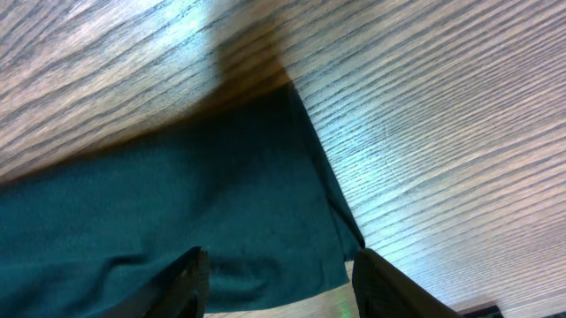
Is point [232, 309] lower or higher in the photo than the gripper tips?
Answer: lower
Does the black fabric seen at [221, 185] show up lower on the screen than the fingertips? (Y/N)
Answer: N
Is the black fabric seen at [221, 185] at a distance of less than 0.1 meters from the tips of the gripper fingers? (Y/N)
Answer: Y
